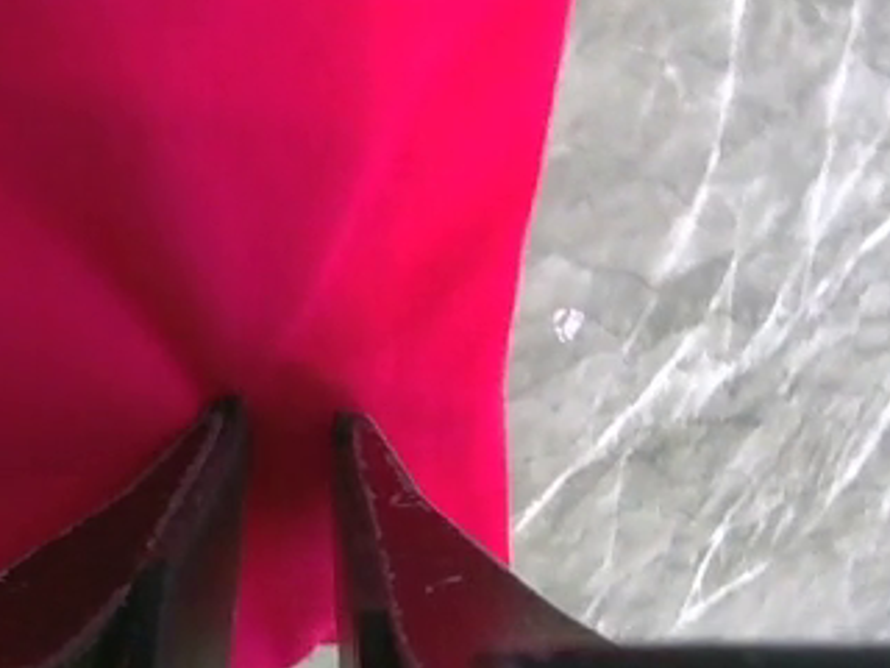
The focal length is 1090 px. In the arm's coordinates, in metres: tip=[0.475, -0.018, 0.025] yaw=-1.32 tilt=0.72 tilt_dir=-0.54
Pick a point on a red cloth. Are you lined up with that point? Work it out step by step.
Red cloth: at (1, 45)
Going straight down, the gripper lands at: (279, 427)
Gap right in the image ≈ -0.033 m
Gap up in the image ≈ 0.054 m
Image right, in the arm's axes = (cos(yaw), sin(yaw)) = (cos(-1.32), sin(-1.32)) = (0.248, -0.969)
Image up, in the arm's axes = (-sin(yaw), cos(yaw)) = (0.969, 0.248)
Move = gap right · image right + gap up · image up = -0.033 · (0.248, -0.969) + 0.054 · (0.969, 0.248) = (0.044, 0.045) m
Target = tip + move = (0.475, -0.018) + (0.044, 0.045) = (0.519, 0.027) m
Length of the move = √(0.044² + 0.045²) = 0.063 m
Lined up (within 0.02 m)? 0.063 ≥ 0.02, so no
